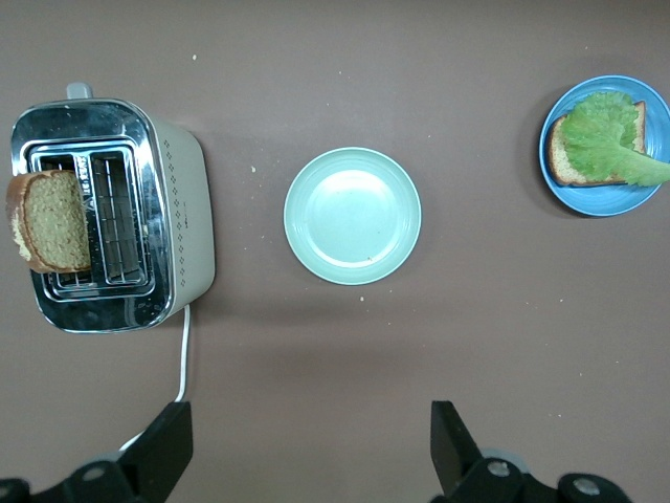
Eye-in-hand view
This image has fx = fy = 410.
Sideways, where's the crust @ 19,183 compared to the fingertips? Reply in plain English.
Compared with the fingertips, the crust @ 19,183 sits off to the side by 29.1 cm left.
Quick one: lateral offset from the jaws to the toaster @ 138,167? Reply in plain English.
The side-to-side move that centers the gripper on the toaster is 19.7 cm left.
How far must the end effector move forward until its tips are level with the crust @ 19,183? Reply in plain English.
Along the gripper's pointing direction, the crust @ 19,183 lies ahead of the fingertips by 22.5 cm.
What's the along-axis gap between the gripper tips and the toaster? Reply in plain English.
Projected onto the approach axis, the distance from the fingertips to the toaster comes to 26.6 cm.
Looking at this wrist-camera photo, should the end effector go up or down to be pointed right at the toaster? Reply in plain English.
In the wrist camera frame, the gripper points at the toaster by going up.
